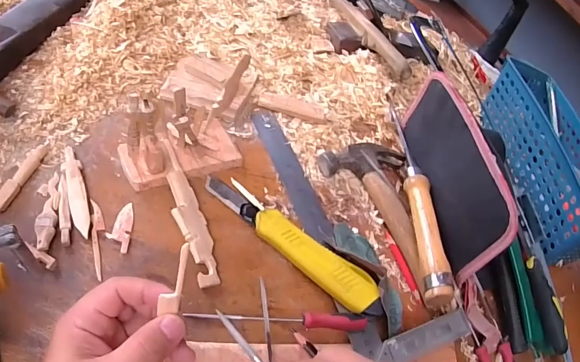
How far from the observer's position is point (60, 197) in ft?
1.062

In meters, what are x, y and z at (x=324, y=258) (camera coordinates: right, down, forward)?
(0.031, 0.066, 0.342)

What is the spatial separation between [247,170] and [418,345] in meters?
0.235

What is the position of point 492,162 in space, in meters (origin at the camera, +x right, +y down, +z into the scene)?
(0.184, -0.023, 0.328)

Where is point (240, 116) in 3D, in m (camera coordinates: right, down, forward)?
(-0.052, -0.072, 0.442)

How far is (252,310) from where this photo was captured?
32.0 cm

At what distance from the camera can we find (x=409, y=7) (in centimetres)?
73.6

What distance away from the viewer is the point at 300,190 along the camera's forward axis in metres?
0.398

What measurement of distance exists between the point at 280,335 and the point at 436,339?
151mm

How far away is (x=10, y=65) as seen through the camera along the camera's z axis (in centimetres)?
40.2

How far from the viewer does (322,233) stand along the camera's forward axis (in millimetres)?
371

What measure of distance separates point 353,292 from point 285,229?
3.14 inches

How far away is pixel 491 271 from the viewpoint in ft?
1.351

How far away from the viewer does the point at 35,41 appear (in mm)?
427

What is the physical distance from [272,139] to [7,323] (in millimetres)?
318

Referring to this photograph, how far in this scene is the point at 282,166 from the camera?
1.348 feet
